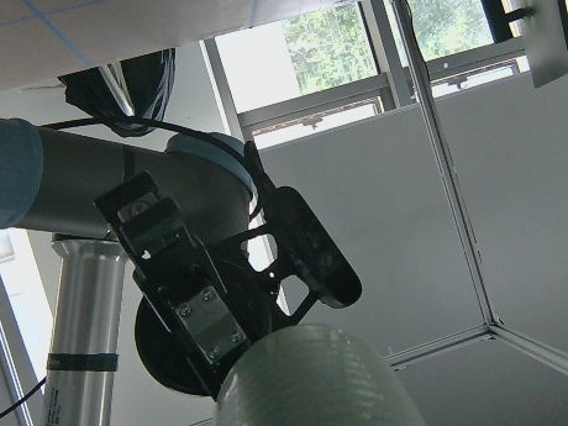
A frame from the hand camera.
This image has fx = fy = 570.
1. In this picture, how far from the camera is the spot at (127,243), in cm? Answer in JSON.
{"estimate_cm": 23.0}
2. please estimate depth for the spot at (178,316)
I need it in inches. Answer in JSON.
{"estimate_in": 9.5}
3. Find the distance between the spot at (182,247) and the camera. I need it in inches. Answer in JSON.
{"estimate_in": 9.4}
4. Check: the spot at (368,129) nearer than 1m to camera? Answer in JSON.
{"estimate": false}
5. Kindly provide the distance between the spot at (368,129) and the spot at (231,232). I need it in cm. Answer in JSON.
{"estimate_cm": 183.7}
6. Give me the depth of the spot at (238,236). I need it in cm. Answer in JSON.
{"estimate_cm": 38.5}
